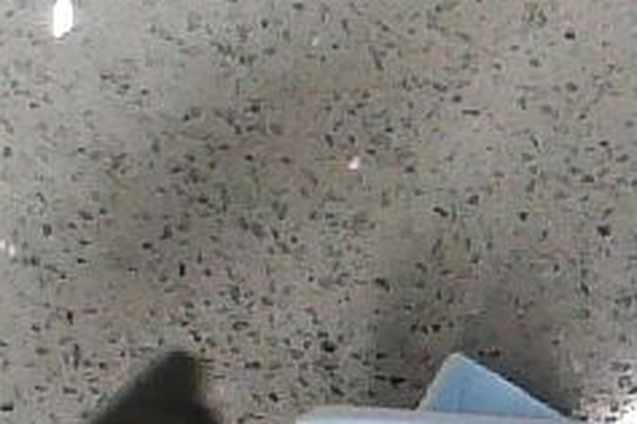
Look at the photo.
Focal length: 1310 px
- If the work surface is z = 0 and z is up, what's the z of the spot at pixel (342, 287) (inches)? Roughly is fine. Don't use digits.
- Zero inches
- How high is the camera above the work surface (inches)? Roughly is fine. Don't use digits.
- Eleven inches
